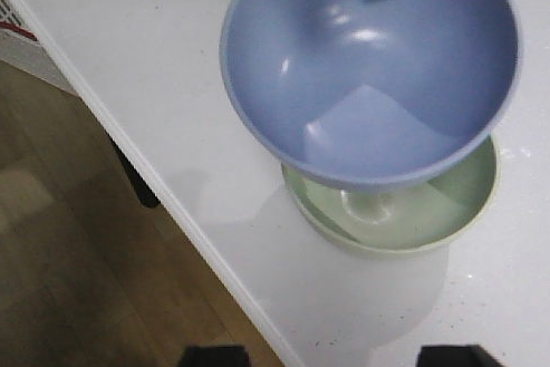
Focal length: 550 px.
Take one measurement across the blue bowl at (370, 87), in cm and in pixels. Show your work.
Real size ≈ 13.3 cm
Edge pixels: (225, 88), (511, 88)
Size in pixels = 511 - 225 = 286 px
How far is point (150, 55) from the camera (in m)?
0.440
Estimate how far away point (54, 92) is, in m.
1.347
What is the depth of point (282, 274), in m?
0.365
